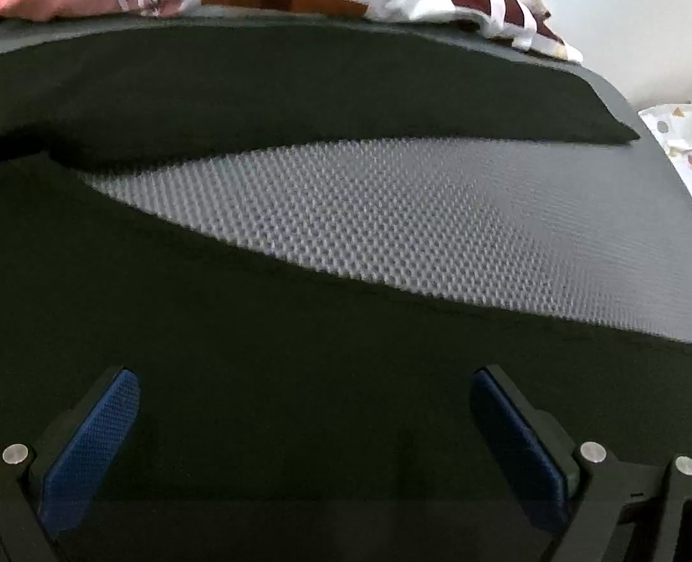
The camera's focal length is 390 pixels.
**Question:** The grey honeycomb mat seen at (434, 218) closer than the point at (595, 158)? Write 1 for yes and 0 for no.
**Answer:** 1

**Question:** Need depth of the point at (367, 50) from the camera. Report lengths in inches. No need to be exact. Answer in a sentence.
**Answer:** The point at (367, 50) lies at roughly 13 in from the camera.

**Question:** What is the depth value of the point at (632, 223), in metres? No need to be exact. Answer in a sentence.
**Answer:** The point at (632, 223) appears at a camera distance of 0.30 m.

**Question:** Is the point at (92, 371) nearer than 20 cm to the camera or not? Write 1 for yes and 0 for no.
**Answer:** 1

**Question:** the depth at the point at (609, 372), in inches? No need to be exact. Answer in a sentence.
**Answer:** The camera is separated from the point at (609, 372) by 8 in.

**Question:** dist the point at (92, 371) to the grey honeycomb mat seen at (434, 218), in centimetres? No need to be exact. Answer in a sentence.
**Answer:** The direct distance between the point at (92, 371) and the grey honeycomb mat seen at (434, 218) works out to 21 cm.

